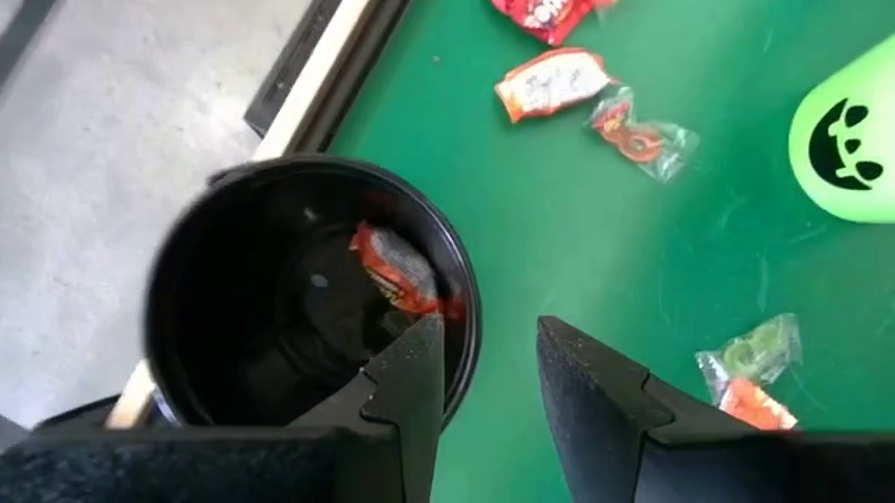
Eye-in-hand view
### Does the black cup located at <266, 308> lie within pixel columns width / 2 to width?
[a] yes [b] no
b

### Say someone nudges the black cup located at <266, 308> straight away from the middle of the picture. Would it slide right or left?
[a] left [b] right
a

